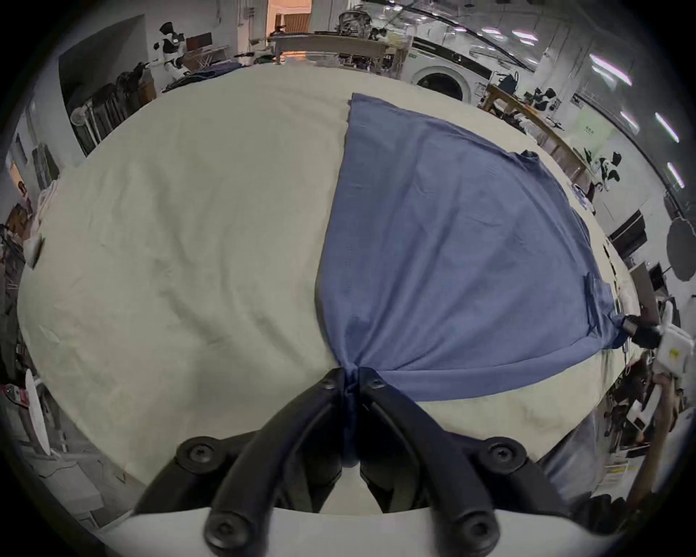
- In this photo, does the spot at pixel [253, 138] lie less than 0.11 m from the point the shot was taken from? Format: JSON
- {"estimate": false}
- In this photo, does the spot at pixel [448, 266] lie less than 0.42 m from the point the shot was taken from? Format: JSON
- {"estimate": true}
- In this photo, does the spot at pixel [471, 159] lie less than 0.6 m from the point the shot was taken from? Format: JSON
- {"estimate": true}
- In this photo, does the spot at pixel [295, 135] lie less than 0.41 m from the point the shot was taken from? Format: JSON
- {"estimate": true}
- In this photo, does the spot at pixel [418, 116] lie less than 0.1 m from the point the shot was taken from? Format: JSON
- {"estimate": false}
- In this photo, does the spot at pixel [415, 150] lie less than 0.4 m from the point the shot was taken from? Format: JSON
- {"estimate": true}
- What's the camera's distance to the spot at pixel [359, 139], in m? Format: JSON
- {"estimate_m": 0.219}
- Report the point-to-point distance between the spot at pixel [359, 139] and the spot at pixel [253, 138]. [m] Format: JSON
- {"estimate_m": 0.138}
